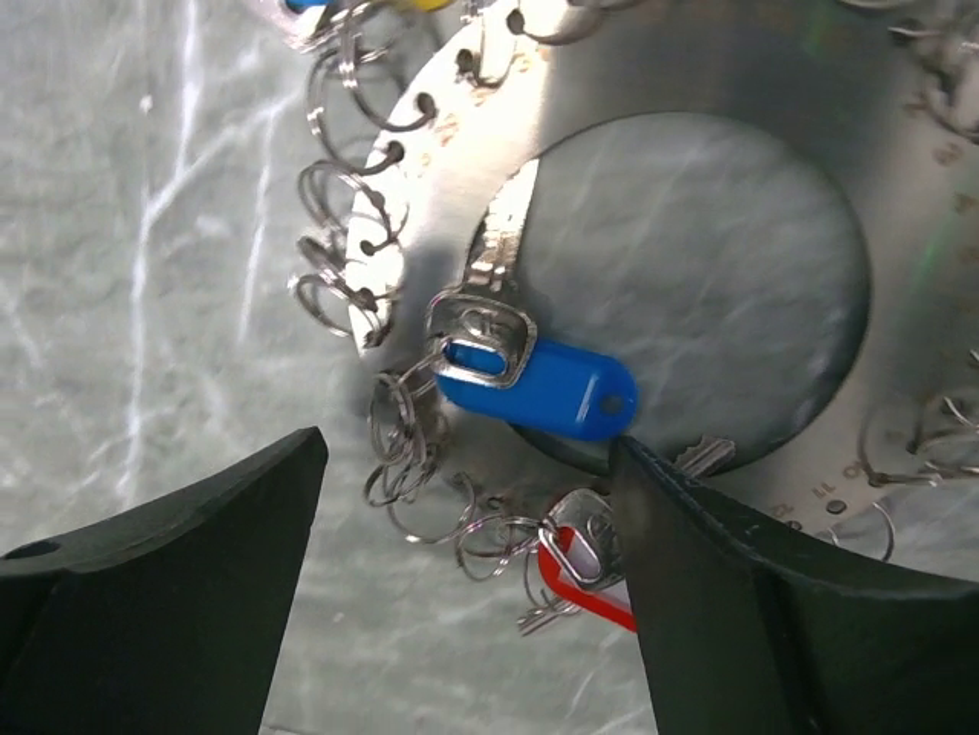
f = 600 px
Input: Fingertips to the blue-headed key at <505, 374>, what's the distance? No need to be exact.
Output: ~2cm.
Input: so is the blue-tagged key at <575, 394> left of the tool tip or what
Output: No.
